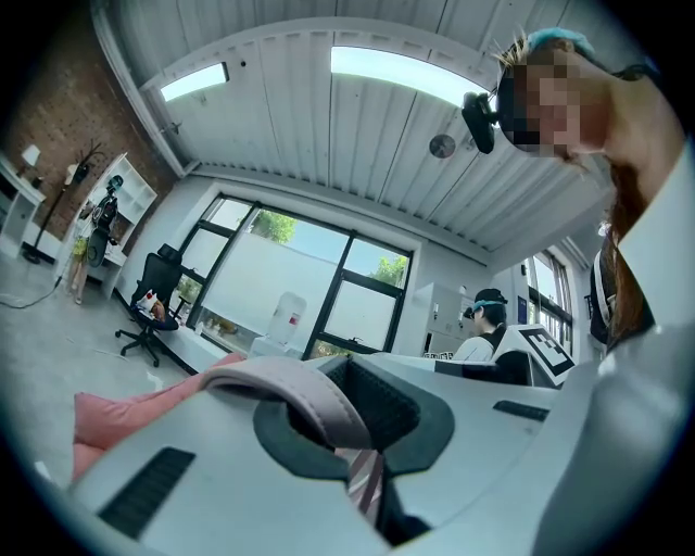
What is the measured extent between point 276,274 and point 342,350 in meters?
1.437

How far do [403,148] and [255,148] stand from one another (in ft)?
6.932

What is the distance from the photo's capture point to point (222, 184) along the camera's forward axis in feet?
7.935

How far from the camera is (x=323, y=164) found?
2.016 metres

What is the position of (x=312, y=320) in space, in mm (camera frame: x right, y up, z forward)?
(-480, -647, 2156)

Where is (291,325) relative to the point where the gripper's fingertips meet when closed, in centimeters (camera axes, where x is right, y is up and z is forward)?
(-56.9, -46.8, 145.1)

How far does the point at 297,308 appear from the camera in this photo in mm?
1617

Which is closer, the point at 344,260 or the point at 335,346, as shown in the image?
the point at 335,346

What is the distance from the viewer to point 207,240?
7.704ft

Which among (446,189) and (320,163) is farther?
(320,163)

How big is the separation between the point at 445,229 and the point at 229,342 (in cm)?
368.6

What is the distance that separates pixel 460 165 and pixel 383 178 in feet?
3.125

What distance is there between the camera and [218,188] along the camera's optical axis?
2542mm

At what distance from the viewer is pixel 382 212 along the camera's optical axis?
231.2cm

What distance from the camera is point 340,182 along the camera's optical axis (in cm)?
225.7

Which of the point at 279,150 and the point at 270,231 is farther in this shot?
the point at 270,231

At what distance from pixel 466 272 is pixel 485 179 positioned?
1.427 meters

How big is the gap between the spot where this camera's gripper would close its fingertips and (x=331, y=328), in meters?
2.145

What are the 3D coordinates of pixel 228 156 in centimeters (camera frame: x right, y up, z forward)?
(-209.7, 205.7, 215.9)

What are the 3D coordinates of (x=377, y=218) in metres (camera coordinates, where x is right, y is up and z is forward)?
(0.444, 0.815, 2.366)

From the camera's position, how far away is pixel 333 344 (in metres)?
2.068

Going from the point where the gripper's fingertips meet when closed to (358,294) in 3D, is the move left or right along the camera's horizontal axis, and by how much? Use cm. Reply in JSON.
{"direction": "right", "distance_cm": 15.2}

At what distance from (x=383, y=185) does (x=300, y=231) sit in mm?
1475

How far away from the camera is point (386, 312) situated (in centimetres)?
226.8

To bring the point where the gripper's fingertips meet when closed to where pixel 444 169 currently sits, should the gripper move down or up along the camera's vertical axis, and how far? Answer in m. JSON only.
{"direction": "up", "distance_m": 1.235}
